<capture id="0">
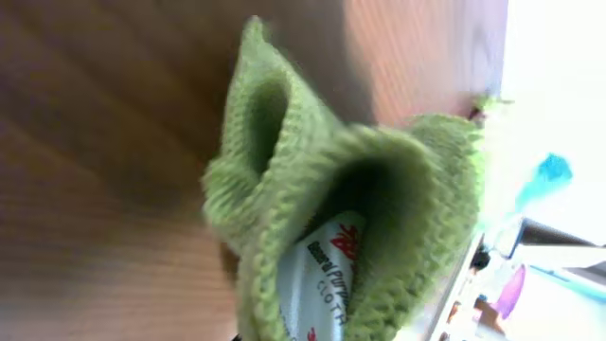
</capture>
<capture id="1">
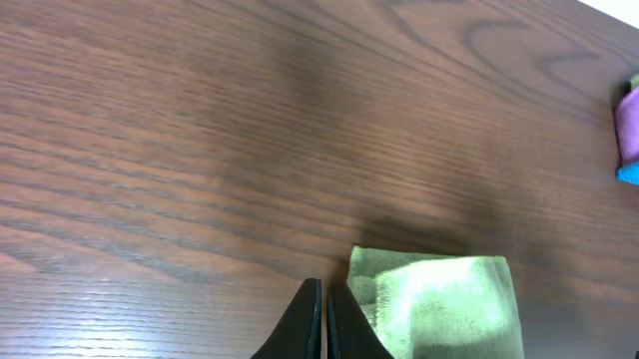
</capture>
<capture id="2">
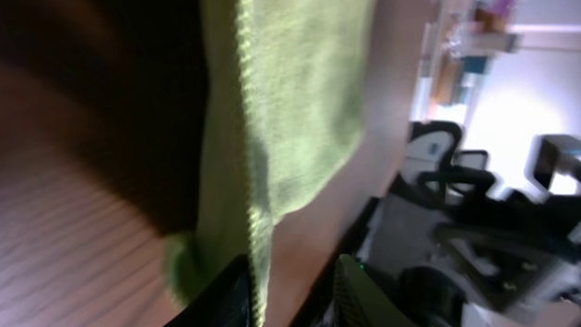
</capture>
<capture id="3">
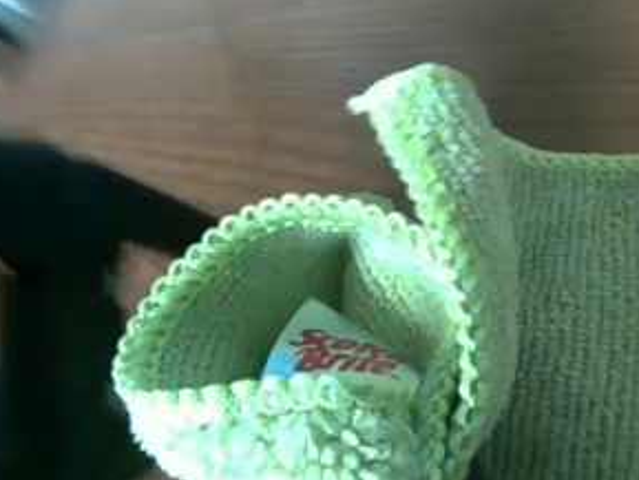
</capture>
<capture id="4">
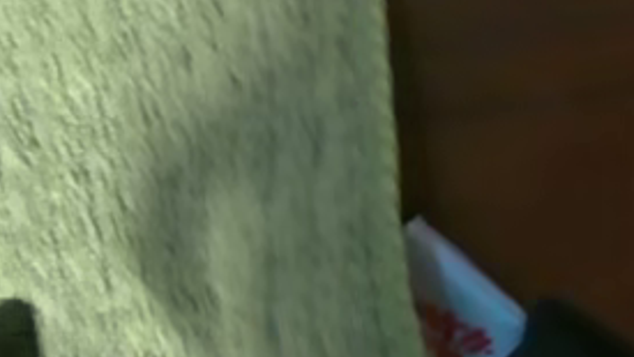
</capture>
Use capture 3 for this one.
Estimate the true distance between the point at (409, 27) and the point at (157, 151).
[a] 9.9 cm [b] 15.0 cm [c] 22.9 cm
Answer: [b]
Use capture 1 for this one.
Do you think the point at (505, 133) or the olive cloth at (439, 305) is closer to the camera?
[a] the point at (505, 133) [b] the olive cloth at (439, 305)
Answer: [b]
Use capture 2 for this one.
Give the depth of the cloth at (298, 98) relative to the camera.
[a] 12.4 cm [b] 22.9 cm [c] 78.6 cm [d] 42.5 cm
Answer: [b]
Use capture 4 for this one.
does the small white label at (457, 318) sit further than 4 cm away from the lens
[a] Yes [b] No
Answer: [a]
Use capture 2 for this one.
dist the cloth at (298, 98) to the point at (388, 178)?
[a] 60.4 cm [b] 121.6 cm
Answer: [a]
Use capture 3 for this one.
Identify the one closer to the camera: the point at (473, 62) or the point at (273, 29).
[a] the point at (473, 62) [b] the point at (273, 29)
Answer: [a]
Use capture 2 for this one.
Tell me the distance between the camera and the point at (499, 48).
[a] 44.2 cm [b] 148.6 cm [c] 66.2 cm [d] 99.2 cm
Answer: [b]
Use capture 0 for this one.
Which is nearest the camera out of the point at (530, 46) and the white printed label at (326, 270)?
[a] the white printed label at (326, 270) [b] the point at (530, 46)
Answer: [a]
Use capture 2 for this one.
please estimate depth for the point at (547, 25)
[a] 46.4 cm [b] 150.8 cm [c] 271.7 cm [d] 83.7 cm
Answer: [c]
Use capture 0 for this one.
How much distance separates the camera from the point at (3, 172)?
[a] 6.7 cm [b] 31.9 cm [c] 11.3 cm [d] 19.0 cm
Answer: [a]
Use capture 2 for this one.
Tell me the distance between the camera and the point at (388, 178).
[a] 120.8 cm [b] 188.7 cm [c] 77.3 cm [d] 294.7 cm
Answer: [c]
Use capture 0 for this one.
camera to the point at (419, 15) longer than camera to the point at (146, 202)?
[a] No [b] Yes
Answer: [b]
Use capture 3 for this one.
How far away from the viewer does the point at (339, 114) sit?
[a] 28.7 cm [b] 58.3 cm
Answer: [a]
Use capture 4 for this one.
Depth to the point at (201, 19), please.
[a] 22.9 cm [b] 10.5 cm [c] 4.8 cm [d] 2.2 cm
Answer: [b]
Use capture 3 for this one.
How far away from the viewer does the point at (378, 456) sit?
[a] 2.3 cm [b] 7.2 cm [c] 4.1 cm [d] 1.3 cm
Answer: [b]
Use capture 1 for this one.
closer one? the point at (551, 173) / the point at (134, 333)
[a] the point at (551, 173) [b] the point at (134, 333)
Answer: [b]
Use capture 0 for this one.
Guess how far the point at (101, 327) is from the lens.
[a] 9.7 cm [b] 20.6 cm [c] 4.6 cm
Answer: [a]
